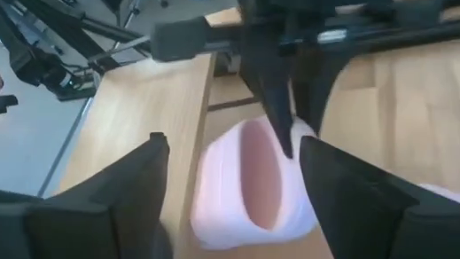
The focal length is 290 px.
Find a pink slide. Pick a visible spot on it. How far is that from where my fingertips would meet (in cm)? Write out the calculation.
Where the fingertips would meet: pixel (234, 156), depth ≈ 10.9 cm
Pink slide: pixel (252, 209), depth ≈ 22.4 cm
Ahead = object depth - fingertip depth = 22.4 - 10.9 = 11.5 cm
Right of the fingertips ≈ 2.5 cm
Down from the fingertips ≈ 6.1 cm
Distance = sqrt(ahead^2 + right^2 + down^2) = sqrt(11.5^2 + 2.5^2 + 6.1^2) = 13.3 cm
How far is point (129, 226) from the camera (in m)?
0.077
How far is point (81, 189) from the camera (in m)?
0.067
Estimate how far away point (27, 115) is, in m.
2.819
